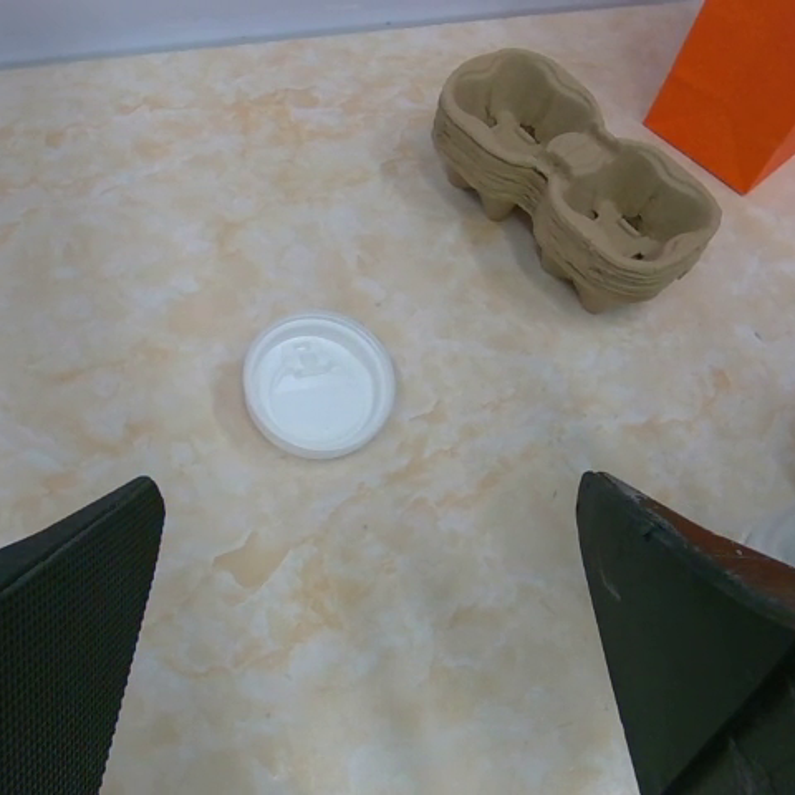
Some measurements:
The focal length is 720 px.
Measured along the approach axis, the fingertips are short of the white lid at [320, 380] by 22 cm.
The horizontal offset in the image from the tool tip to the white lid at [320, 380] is 3 cm to the left.
